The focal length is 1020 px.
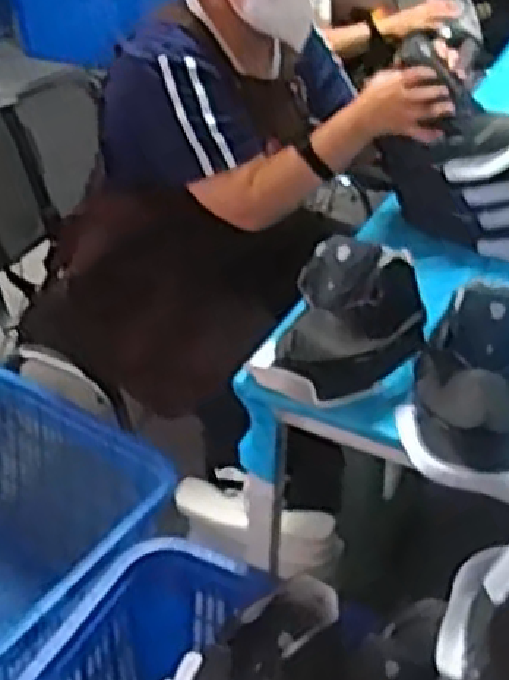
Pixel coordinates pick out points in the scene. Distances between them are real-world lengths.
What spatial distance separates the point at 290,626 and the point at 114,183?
2.722ft

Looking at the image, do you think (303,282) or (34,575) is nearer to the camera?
(303,282)

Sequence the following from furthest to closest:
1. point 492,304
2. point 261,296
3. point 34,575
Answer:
point 34,575
point 261,296
point 492,304

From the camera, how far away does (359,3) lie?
2497 mm

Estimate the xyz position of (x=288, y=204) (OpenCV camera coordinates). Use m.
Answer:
(0.056, -0.219, 1.631)

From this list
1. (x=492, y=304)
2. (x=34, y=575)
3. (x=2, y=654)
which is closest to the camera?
(x=492, y=304)

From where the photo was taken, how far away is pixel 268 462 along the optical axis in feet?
4.694

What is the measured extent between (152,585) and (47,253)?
0.765m

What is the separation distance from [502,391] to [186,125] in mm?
677

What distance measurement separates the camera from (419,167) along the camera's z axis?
1.555 metres

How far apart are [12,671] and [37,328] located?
0.692 meters

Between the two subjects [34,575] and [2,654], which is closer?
[2,654]

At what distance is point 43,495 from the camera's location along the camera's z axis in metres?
2.080

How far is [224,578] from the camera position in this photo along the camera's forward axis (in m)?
1.559

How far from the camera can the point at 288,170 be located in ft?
5.170

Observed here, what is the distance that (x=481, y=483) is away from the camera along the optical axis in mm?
1209

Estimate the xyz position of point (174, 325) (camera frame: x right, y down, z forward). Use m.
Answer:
(-0.140, -0.027, 1.828)

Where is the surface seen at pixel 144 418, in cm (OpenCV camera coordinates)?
(-20.6, 14.8, 195.1)

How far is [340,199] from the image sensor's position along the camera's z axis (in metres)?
2.440

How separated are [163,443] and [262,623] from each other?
651mm

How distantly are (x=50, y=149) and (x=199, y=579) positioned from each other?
34.69 inches

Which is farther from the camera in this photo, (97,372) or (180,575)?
(97,372)

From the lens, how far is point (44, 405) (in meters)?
1.941
